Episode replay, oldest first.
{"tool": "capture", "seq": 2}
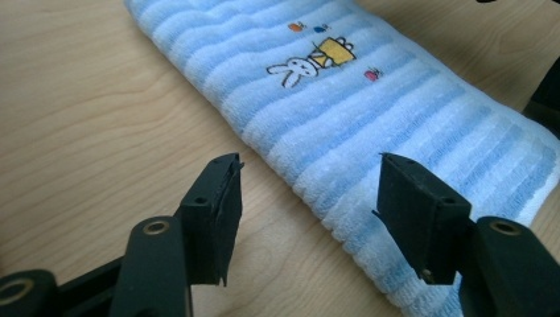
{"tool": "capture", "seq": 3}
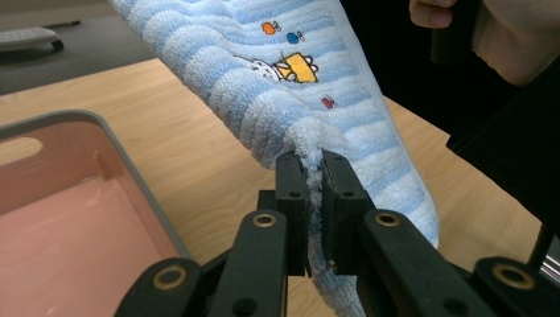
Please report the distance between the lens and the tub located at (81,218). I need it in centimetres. 28.5
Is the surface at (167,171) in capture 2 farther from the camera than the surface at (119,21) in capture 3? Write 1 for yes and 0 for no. 0
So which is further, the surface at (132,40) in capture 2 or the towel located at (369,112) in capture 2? surface at (132,40) in capture 2
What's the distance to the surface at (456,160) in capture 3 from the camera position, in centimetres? 41.6
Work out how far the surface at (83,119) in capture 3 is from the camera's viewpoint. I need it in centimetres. 27.1
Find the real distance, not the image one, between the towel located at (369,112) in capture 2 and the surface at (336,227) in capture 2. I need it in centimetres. 6.5
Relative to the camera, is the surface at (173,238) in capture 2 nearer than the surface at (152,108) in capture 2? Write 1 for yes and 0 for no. 1
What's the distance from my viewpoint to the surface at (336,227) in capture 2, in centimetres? 12.2
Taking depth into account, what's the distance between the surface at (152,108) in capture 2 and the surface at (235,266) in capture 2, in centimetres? 10.0
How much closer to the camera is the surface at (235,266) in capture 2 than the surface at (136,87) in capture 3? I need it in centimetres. 33.0
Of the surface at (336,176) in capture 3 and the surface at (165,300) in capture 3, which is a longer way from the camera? surface at (336,176) in capture 3
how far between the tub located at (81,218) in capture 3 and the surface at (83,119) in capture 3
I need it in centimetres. 9.9
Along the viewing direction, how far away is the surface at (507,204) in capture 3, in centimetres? 36.6
